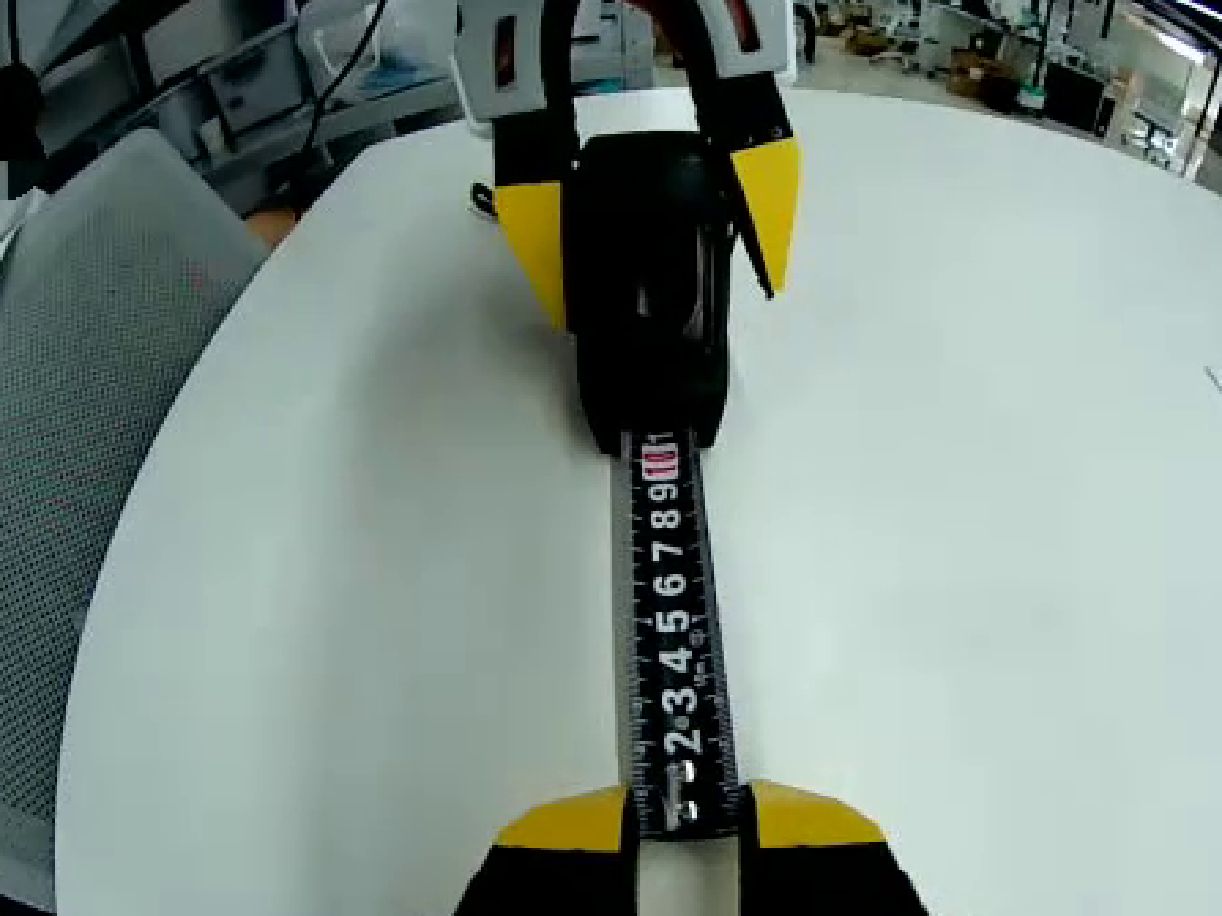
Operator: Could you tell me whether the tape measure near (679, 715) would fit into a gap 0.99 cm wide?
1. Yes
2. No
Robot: 2.
